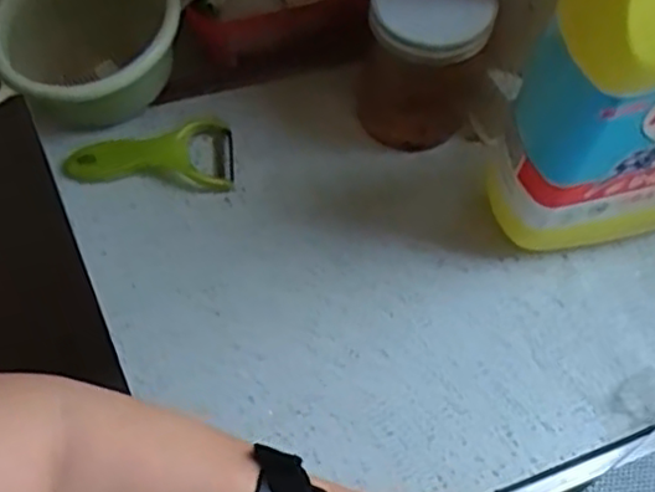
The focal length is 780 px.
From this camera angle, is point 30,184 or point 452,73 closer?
point 452,73

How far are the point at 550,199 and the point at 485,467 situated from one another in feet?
0.58

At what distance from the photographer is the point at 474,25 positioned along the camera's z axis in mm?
547

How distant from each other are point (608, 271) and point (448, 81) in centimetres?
18.2

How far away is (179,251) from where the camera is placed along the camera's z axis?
579 millimetres

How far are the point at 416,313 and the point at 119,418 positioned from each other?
0.894 ft

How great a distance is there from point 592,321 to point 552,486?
0.410 feet

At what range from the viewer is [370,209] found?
610 millimetres

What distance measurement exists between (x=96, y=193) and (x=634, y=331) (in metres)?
0.41

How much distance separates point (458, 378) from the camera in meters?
0.54

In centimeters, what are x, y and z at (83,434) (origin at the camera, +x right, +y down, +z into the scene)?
(-10.6, 8.2, 32.4)

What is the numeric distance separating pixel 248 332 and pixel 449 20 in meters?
0.25

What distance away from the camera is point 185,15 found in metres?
0.61

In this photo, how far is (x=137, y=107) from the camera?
0.60 m

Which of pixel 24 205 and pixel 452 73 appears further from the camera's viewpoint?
pixel 24 205

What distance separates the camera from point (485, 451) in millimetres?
514

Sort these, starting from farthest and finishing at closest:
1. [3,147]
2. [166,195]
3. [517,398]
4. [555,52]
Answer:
[3,147] → [166,195] → [517,398] → [555,52]

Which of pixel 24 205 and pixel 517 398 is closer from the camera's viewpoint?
pixel 517 398

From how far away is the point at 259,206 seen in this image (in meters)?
0.60

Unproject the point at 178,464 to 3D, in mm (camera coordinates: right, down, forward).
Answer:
(-69, 100, 343)

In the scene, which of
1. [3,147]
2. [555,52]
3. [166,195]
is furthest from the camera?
[3,147]

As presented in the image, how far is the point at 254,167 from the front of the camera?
0.62 m

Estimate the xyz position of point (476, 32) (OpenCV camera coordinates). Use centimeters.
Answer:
(9.6, -13.7, 54.8)
